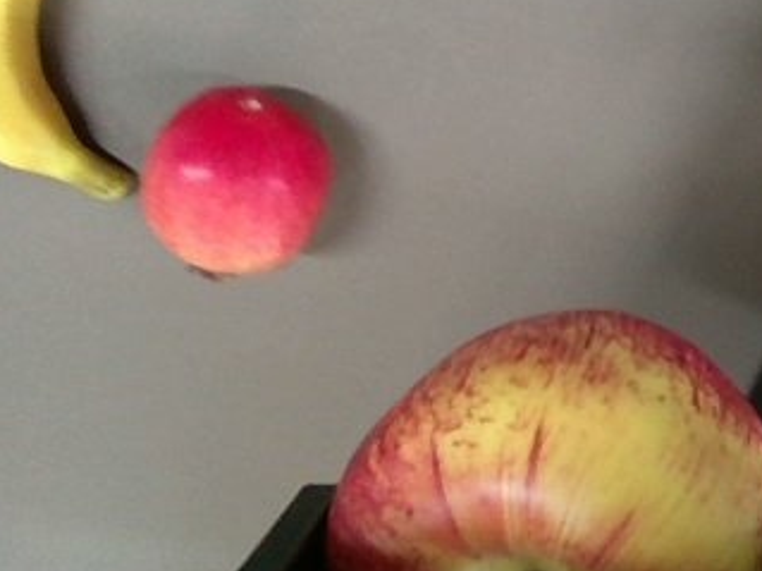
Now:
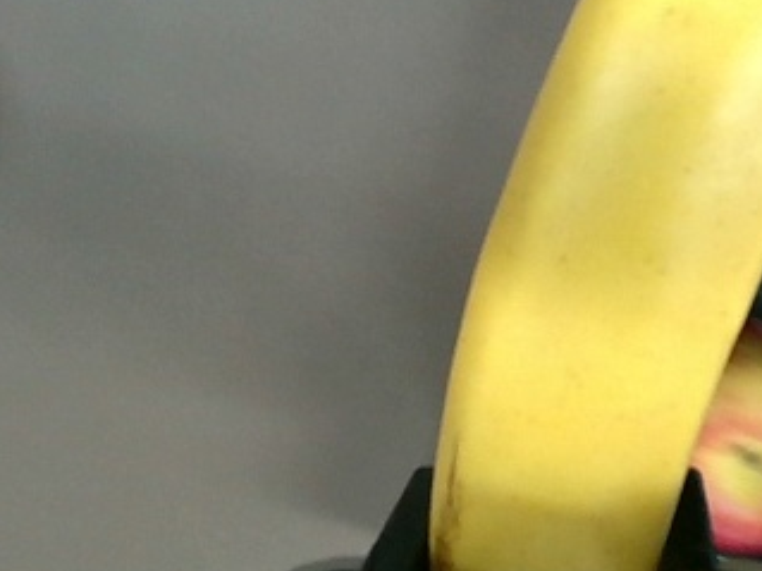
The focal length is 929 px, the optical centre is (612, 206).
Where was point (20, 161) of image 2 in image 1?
[420, 231]
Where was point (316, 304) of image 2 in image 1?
hidden
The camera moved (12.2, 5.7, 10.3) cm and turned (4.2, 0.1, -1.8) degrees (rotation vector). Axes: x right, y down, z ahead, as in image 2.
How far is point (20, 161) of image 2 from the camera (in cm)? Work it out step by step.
Same point in image 1: (420, 231)
Lens distortion: small
Corrected for the turn = (420, 231) rotated by (-4.2, -0.1, 1.8) degrees = (416, 293)
Shift in x = 416 - 20 = 396 px
Pixels from centre = 416 - 612 = -196 px
Depth = (focal length × move right - pixels from centre × move ahead) / shift = (929 × 12.2 - (-196) × 10.3) / 396 = (11333.8 - (-2018.8)) / 396 = 13352.6 / 396 = 33.7 cm
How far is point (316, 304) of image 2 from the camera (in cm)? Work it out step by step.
Same point in image 1: hidden, so can't triangulate
Estimated depth ≈ 35.0 cm
